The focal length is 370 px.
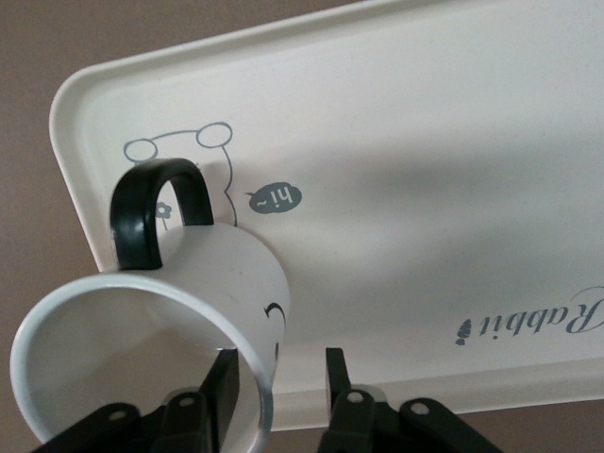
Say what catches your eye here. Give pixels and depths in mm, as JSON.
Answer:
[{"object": "tray", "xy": [425, 189], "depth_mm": 188}, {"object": "cup", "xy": [226, 274], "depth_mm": 144}]

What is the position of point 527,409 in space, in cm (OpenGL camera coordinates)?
(13.6, -10.9, -22.2)

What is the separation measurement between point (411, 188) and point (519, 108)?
62 millimetres

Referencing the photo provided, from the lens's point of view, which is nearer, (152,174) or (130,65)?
(152,174)

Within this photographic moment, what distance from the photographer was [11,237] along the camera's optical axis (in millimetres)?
214

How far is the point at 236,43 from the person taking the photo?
171 millimetres

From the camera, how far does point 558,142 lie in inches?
6.98

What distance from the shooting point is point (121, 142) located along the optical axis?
191 mm

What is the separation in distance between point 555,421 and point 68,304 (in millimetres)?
272

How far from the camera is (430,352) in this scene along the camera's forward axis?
0.706 ft

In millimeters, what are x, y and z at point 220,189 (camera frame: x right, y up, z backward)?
(-45, 22, -195)

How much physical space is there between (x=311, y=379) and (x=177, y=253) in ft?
0.420

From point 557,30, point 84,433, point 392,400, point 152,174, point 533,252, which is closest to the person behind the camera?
point 84,433

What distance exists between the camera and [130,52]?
0.590ft

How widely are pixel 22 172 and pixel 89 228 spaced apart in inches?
2.01

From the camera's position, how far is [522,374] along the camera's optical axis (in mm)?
214

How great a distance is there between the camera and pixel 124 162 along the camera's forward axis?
19.5 cm

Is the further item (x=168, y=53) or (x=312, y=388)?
(x=312, y=388)
